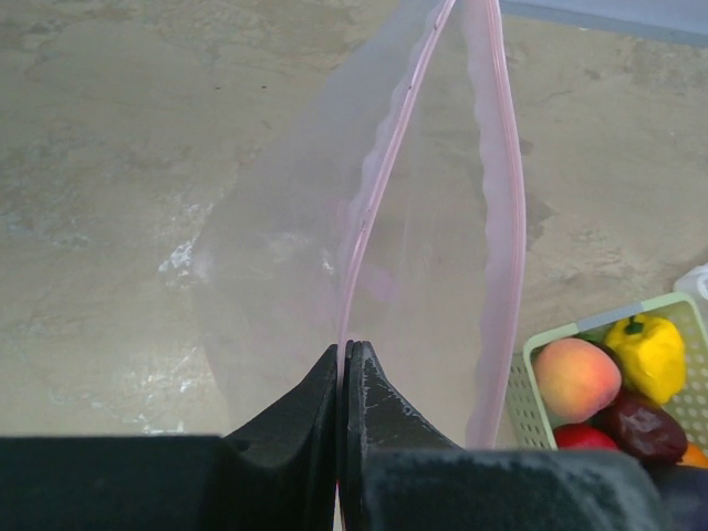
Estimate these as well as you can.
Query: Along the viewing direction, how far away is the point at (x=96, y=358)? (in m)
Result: 0.444m, roughly.
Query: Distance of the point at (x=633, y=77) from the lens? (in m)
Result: About 0.628m from the camera.
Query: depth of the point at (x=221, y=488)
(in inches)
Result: I'd say 1.3in.
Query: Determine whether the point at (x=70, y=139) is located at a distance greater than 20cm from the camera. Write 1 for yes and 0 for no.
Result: 1
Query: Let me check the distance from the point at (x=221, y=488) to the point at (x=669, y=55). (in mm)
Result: I get 829mm.
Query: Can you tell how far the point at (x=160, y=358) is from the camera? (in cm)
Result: Depth: 45.4cm.
